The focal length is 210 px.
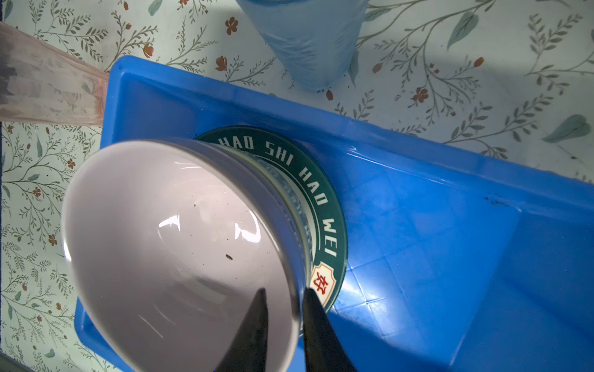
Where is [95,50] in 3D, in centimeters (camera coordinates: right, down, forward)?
(-26.1, -16.7, 28.4)

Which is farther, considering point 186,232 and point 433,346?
point 433,346

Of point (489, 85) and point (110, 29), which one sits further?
point (110, 29)

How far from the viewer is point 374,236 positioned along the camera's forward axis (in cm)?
21.1

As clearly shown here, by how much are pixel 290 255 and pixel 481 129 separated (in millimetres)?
213

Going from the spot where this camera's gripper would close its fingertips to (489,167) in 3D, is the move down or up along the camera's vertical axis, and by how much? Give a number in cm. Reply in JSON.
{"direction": "up", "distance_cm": 5.7}

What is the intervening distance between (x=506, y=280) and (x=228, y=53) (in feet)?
1.115

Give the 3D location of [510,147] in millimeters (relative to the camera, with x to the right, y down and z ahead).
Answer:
(199, -28, 184)

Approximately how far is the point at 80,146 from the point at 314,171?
0.352m

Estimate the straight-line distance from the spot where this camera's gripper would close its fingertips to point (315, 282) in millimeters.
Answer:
110

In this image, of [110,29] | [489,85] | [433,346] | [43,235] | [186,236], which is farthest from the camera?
[43,235]

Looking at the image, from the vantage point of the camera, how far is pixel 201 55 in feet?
0.812

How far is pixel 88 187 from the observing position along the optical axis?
10.8cm

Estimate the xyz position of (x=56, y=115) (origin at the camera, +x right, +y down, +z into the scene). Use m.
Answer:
(-0.232, -0.062, 0.210)

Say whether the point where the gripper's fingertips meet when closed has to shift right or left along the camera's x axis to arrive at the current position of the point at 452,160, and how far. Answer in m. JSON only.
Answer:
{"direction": "right", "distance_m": 0.091}

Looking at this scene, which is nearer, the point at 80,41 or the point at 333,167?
the point at 333,167

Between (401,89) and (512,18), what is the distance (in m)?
0.096

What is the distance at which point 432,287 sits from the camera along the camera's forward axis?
7.95 inches

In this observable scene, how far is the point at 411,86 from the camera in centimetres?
19.8

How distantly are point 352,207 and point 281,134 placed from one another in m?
0.101

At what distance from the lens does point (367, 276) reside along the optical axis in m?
0.216

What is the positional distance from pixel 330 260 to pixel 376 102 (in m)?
0.149

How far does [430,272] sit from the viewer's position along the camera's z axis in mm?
201

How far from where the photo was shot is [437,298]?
201mm

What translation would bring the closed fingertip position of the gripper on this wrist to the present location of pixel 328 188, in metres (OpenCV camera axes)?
(0.037, -0.045, 0.083)

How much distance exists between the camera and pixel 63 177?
12.53 inches

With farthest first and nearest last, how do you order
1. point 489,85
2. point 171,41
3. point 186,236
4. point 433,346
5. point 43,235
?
point 43,235, point 171,41, point 433,346, point 489,85, point 186,236
